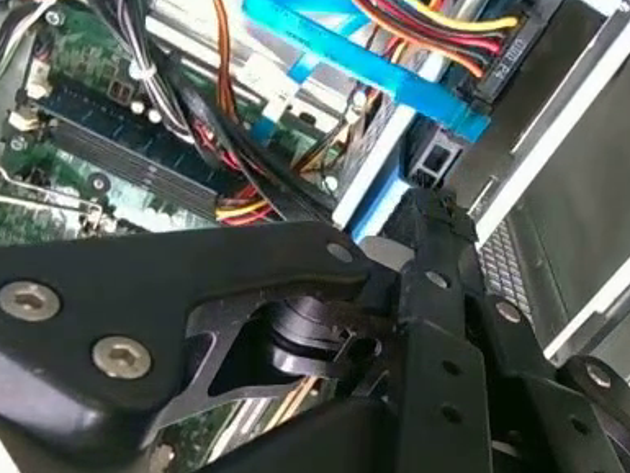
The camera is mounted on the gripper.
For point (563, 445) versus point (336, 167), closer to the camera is point (563, 445).
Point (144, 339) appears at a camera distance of 0.08 m.
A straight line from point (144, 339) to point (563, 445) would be 0.06 m long.
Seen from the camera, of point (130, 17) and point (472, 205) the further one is point (130, 17).
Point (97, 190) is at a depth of 0.37 m.
